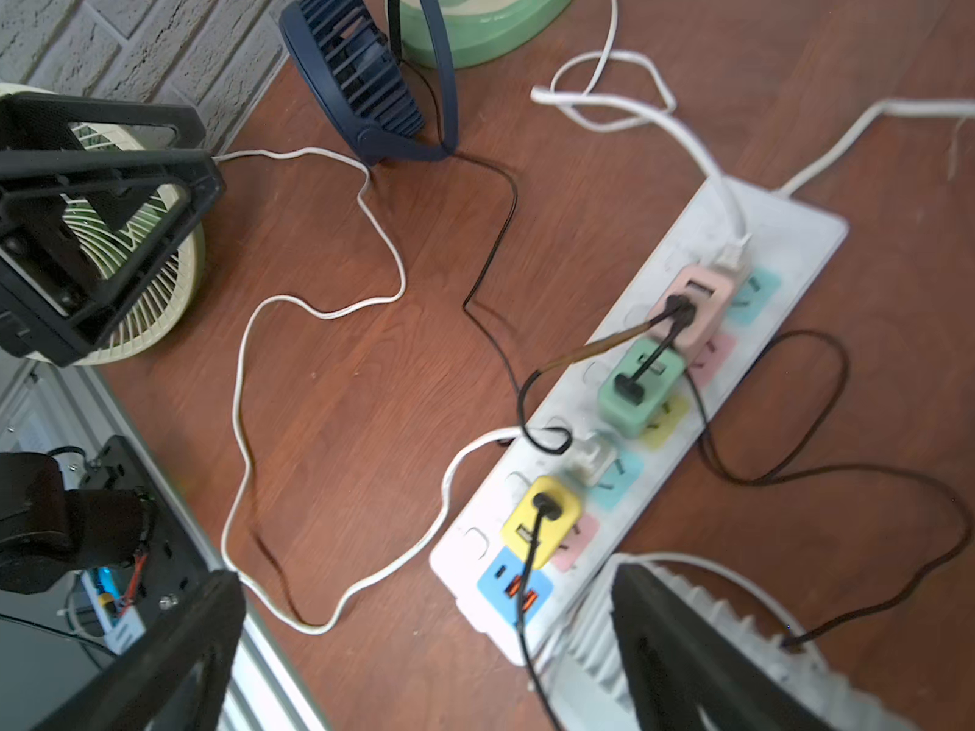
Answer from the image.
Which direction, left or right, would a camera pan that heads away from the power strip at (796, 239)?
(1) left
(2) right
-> (1) left
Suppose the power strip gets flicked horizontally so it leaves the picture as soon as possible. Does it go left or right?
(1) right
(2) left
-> (1) right
